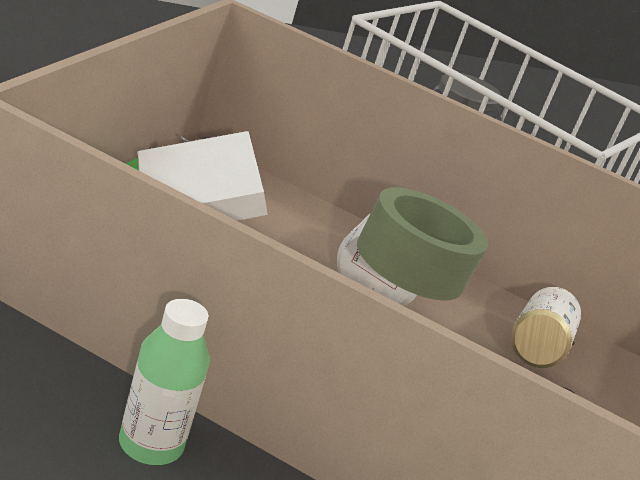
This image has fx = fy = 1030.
[request] What is the depth value of the bottle seen at (x=166, y=385)?
1) 7 inches 2) 14 inches 3) 28 inches 4) 57 inches
[reply] 3) 28 inches
[request] The box seen at (x=211, y=173) is less than 61 inches from camera, true?
1) Yes 2) No
[reply] 1) Yes
[request] Which is closest to the camera between the can seen at (x=546, y=327) and the surface at (x=199, y=111)?
1) the can seen at (x=546, y=327) 2) the surface at (x=199, y=111)
[reply] 1) the can seen at (x=546, y=327)
[request] How far back from the lens is the surface at (x=449, y=275)?
1) 19 inches 2) 34 inches
[reply] 2) 34 inches
[request] Work out whether the surface at (x=181, y=355) or the surface at (x=391, y=154) is the more distant one.
1) the surface at (x=181, y=355) 2) the surface at (x=391, y=154)
[reply] 2) the surface at (x=391, y=154)
[request] I'd like the distance from the camera to the surface at (x=415, y=135).
1) 42 inches 2) 85 inches 3) 21 inches 4) 10 inches
[reply] 1) 42 inches
